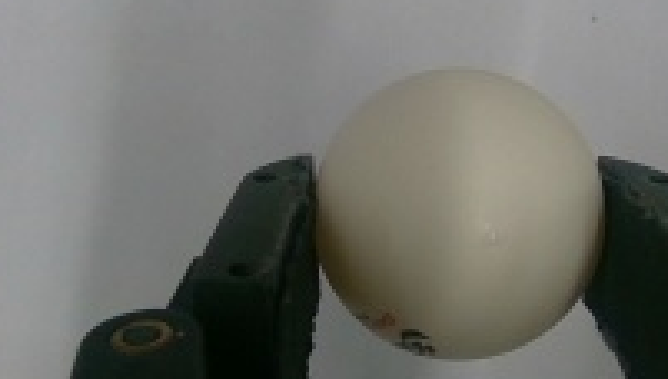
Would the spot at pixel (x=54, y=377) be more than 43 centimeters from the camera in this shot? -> Nope
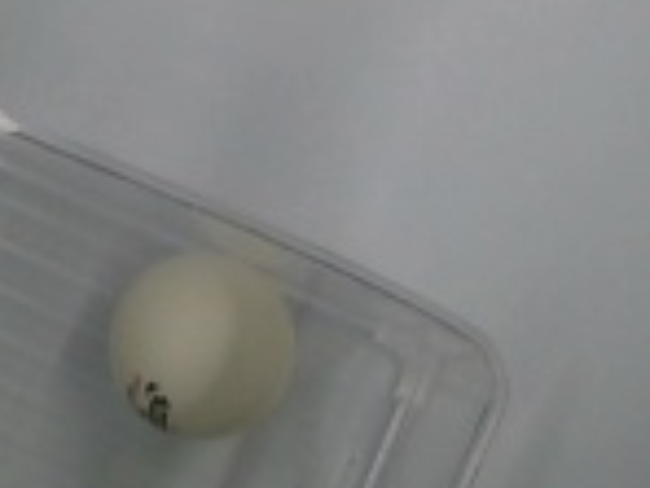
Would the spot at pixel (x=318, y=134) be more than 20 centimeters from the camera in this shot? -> Yep
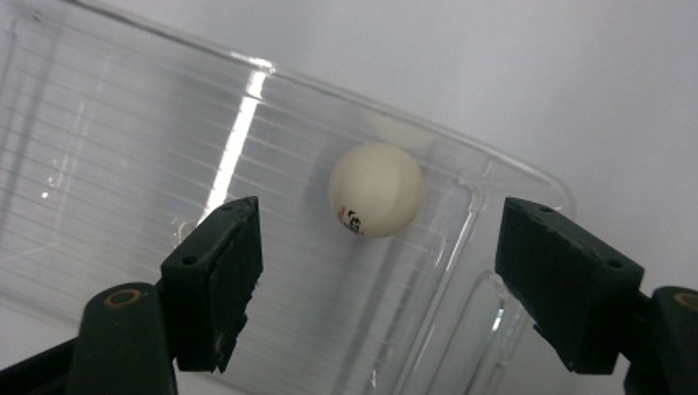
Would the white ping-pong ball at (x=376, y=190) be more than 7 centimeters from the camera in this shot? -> Yep
